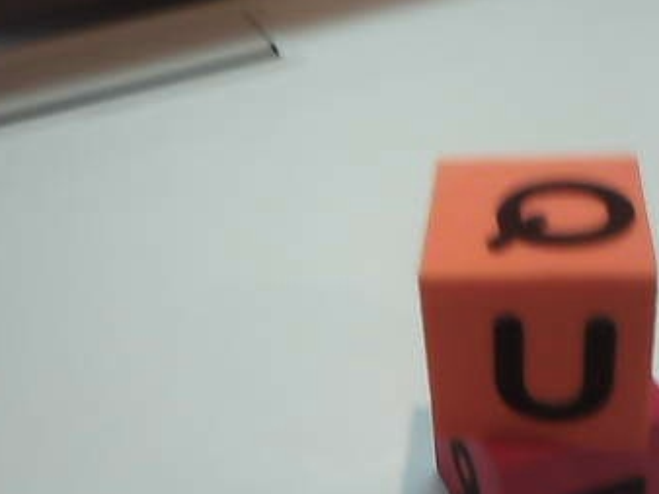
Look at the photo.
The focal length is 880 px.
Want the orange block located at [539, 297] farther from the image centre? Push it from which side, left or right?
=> left
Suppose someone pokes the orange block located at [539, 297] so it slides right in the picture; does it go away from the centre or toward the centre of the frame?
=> away from the centre
